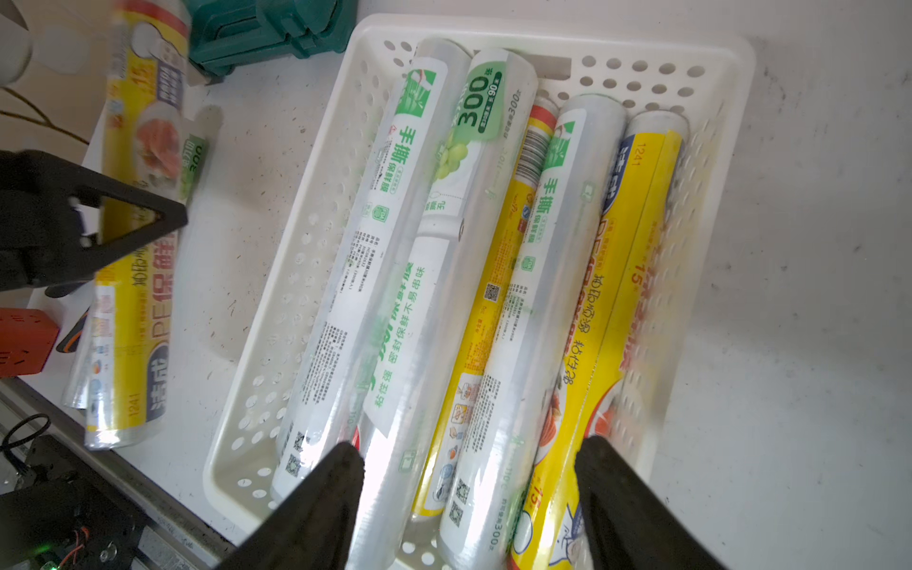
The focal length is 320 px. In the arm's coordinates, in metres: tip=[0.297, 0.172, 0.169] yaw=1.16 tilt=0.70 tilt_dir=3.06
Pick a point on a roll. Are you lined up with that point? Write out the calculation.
Roll: pixel (133, 257)
Spot straight below the gripper: (508, 400)
Offset right in the picture ~ -0.231 m
Offset up in the picture ~ 0.083 m
Picture right, in the arm's axes = (cos(yaw), sin(yaw)) = (cos(1.16), sin(1.16)) = (0.399, 0.917)
Picture up, in the arm's axes = (-sin(yaw), cos(yaw)) = (-0.917, 0.399)
Move = offset right * picture right + offset up * picture up = -0.231 * (0.399, 0.917) + 0.083 * (-0.917, 0.399) = (-0.168, -0.179) m
New position = tip + move = (0.297, 0.172) + (-0.168, -0.179) = (0.129, -0.007) m
Distance to move = sqrt((-0.168)**2 + (-0.179)**2) = 0.245 m
Lined up (within 0.02 m)? 0.245 >= 0.02, so no
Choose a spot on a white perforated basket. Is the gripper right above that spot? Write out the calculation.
White perforated basket: pixel (277, 277)
Spot straight below the gripper: (508, 400)
Offset right in the picture ~ -0.165 m
Offset up in the picture ~ 0.078 m
Picture right, in the arm's axes = (cos(yaw), sin(yaw)) = (cos(1.16), sin(1.16)) = (0.399, 0.917)
Picture up, in the arm's axes = (-sin(yaw), cos(yaw)) = (-0.917, 0.399)
Move = offset right * picture right + offset up * picture up = -0.165 * (0.399, 0.917) + 0.078 * (-0.917, 0.399) = (-0.137, -0.120) m
New position = tip + move = (0.297, 0.172) + (-0.137, -0.120) = (0.160, 0.052) m
Distance to move = sqrt((-0.137)**2 + (-0.120)**2) = 0.182 m
Lined up (within 0.02 m)? 0.182 >= 0.02, so no
